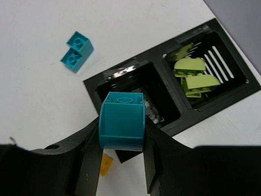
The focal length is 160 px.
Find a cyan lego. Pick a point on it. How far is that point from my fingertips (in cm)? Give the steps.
Where the fingertips would meet: pixel (123, 118), depth ≈ 14.9 cm
Cyan lego: pixel (121, 120), depth ≈ 12.0 cm
Ahead = object depth - fingertip depth = 12.0 - 14.9 = -2.9 cm
Right of the fingertips ≈ 0.0 cm
Down from the fingertips ≈ -0.1 cm
Total distance = √(ahead² + right² + down²) = √((-2.9)² + 0.0² + (-0.1)²) = 2.9 cm
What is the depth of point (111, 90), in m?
0.226
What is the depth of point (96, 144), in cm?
10.6
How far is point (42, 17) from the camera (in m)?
0.352
